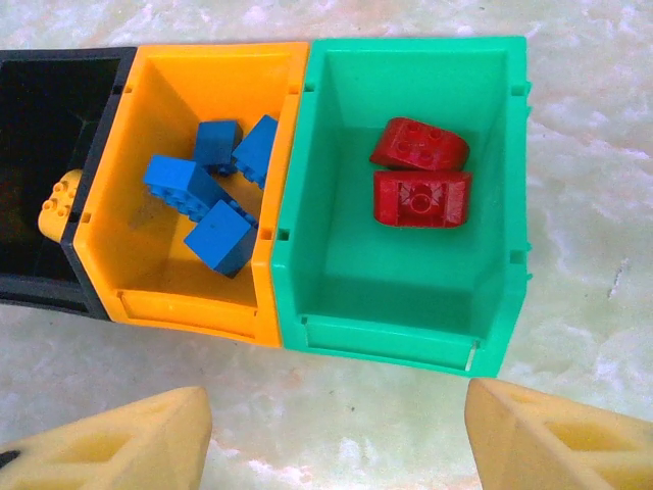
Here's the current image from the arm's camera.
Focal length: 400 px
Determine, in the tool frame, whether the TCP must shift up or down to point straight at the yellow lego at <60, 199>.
Down

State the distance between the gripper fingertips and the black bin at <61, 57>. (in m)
Around 0.313 m

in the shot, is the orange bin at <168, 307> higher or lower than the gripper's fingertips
Higher

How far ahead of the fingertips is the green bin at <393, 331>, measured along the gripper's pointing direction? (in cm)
Around 10.6 cm

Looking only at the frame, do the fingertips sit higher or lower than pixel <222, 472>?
Higher

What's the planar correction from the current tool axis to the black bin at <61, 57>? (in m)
Left 0.190 m, then up 0.076 m

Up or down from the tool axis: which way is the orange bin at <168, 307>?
Down

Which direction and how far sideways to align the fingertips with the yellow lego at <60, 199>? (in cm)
Left 21.5 cm

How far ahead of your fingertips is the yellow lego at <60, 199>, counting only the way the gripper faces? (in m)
Around 0.230 m

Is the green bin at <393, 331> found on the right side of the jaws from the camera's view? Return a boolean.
True

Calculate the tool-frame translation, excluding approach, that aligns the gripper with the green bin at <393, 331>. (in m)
Right 0.033 m, then down 0.059 m

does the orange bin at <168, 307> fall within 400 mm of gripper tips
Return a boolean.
True

